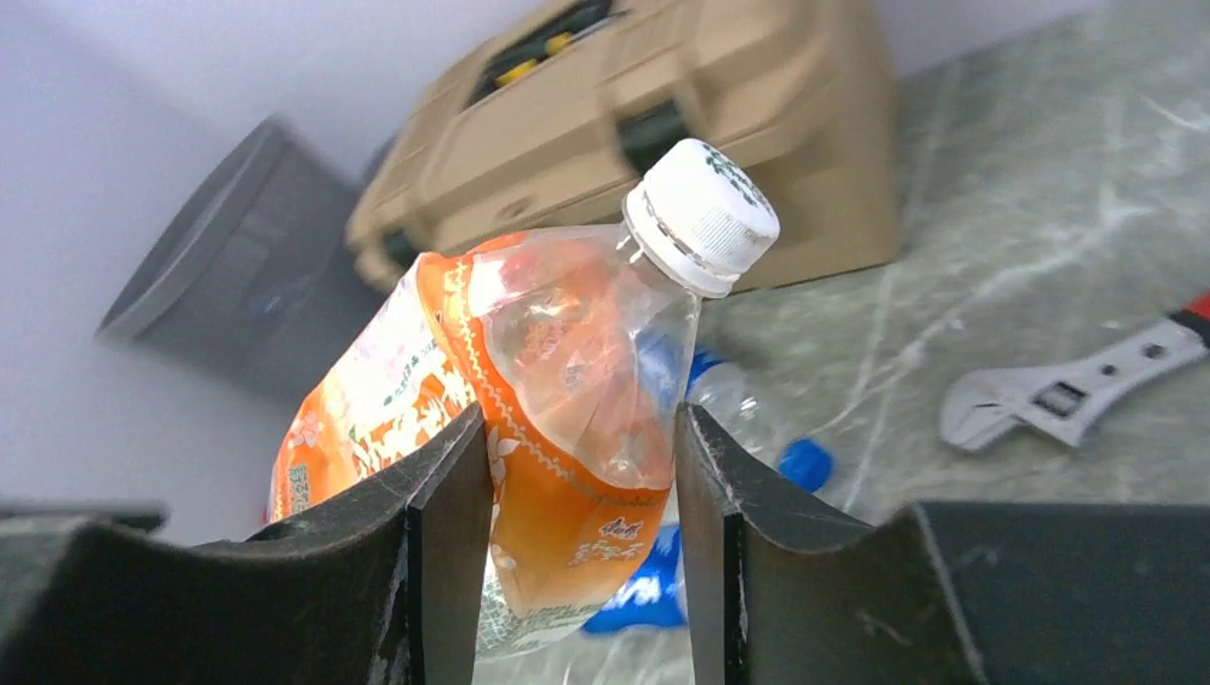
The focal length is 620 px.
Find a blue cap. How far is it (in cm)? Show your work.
Location: (808, 453)
Edge pixels: (785, 450), (828, 477)
Size in pixels = √((828 - 785)² + (477 - 450)²) = 51 px
Physical size ≈ 3.0 cm
Distance = focal length · physical size / size in pixels = 620 · 3.0 / 51 = 36.5 cm
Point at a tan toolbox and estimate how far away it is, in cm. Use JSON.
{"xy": [561, 107], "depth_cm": 39.9}
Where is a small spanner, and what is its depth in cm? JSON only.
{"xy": [1052, 398], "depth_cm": 32.1}
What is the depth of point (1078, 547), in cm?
3.2
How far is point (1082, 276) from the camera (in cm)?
35.5
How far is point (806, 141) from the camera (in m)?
0.34
